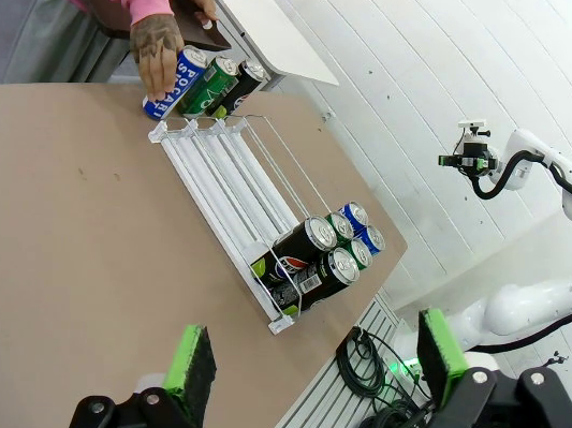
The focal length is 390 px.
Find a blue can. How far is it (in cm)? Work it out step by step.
Position in the image: (354, 211)
Opposite edges: (347, 203), (364, 227)
Apparent size = sqrt((364 - 347)^2 + (227 - 203)^2) = 29 px
Real size ≈ 5.0 cm
Distance from the camera = focal length * real size / apparent size = 390 * 5.0 / 29 = 67.2 cm
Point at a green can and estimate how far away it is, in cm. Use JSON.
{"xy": [218, 79], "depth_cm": 64.1}
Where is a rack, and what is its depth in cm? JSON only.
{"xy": [228, 181], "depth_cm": 67.4}
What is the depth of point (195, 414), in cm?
10.4
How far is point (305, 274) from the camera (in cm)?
54.8
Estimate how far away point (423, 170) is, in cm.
208.1
